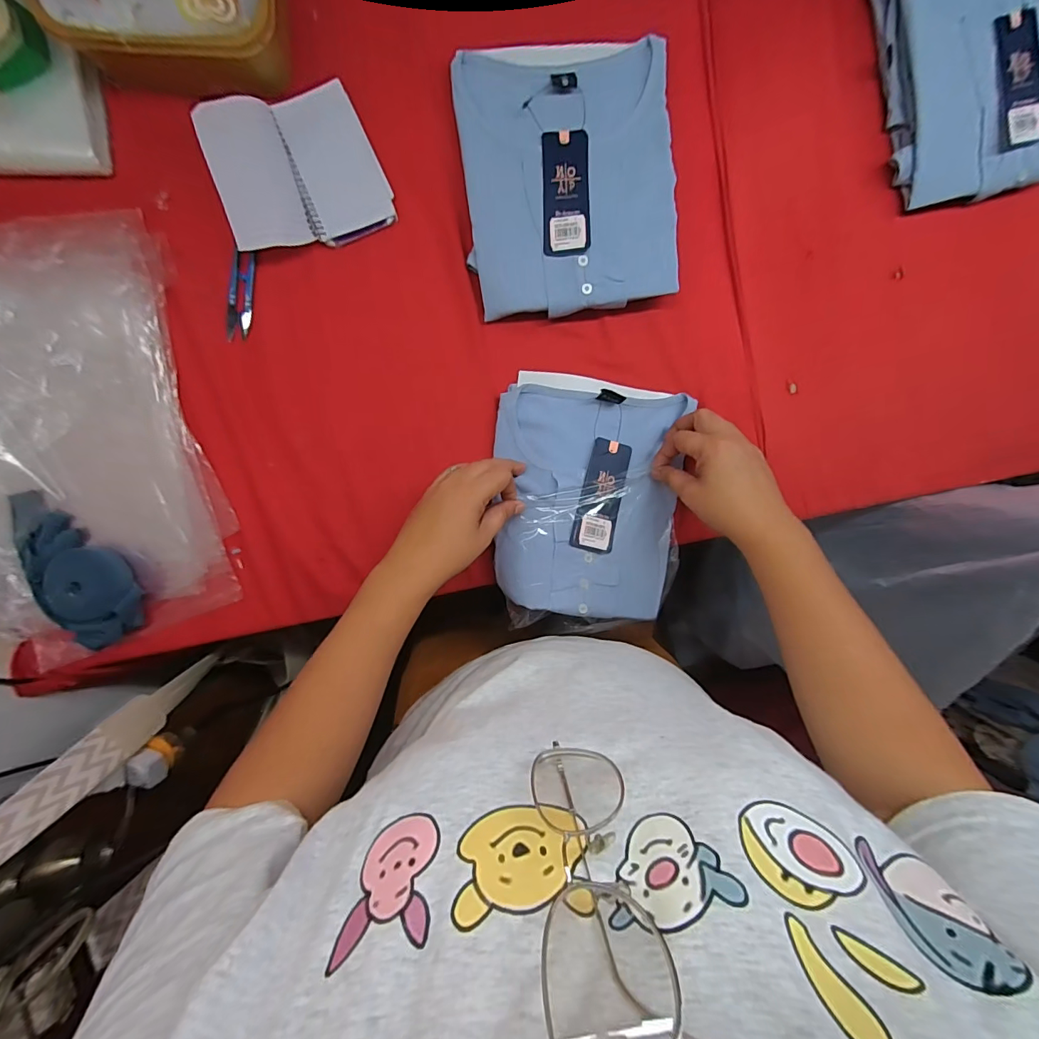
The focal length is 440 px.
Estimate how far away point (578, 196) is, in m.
0.44
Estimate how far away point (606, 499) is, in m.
0.46
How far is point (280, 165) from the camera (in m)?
0.43
